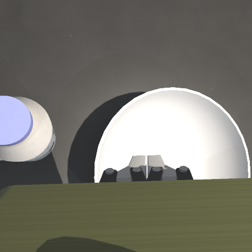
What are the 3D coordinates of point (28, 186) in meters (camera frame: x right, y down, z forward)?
(-0.039, 0.025, 0.115)

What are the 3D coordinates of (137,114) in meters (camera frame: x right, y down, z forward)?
(0.014, -0.013, 0.316)

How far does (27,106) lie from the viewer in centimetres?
19.9

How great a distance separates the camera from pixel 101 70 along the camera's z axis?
343 mm

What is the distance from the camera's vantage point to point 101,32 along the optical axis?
349 mm

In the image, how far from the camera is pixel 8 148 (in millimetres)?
192

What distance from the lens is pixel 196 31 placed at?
0.381 meters

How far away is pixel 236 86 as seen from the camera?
385mm

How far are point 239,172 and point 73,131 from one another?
0.208 metres

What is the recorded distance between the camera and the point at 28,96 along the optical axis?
321mm

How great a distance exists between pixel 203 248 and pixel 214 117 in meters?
0.266

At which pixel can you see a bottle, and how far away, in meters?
(14,129), 0.171 meters

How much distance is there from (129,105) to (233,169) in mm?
156

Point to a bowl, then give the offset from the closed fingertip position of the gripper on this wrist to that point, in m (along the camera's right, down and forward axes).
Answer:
(175,135), offset (0.052, -0.014, 0.175)

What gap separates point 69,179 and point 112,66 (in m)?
0.149

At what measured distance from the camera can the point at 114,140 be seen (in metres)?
0.308
